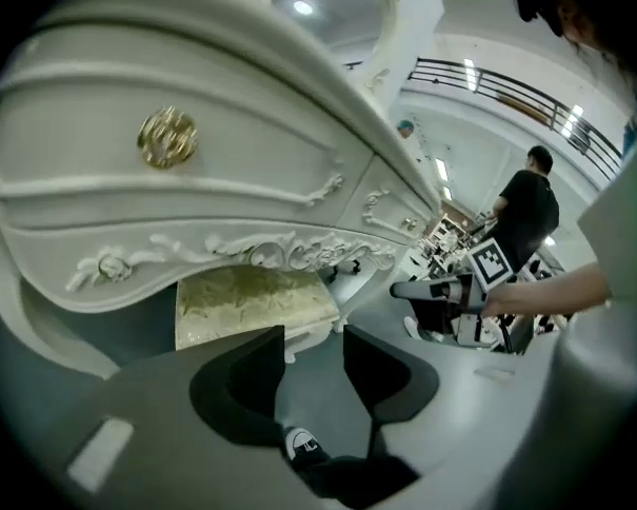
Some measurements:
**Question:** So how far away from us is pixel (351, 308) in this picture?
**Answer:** 756 millimetres

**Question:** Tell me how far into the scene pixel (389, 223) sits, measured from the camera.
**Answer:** 308 millimetres

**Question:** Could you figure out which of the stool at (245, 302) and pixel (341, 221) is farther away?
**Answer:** the stool at (245, 302)

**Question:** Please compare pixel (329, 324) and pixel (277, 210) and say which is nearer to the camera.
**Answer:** pixel (277, 210)

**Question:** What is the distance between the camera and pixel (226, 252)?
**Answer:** 135 millimetres

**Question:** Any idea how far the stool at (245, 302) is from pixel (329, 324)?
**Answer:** 205 millimetres

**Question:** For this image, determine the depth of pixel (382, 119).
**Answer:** 120 millimetres

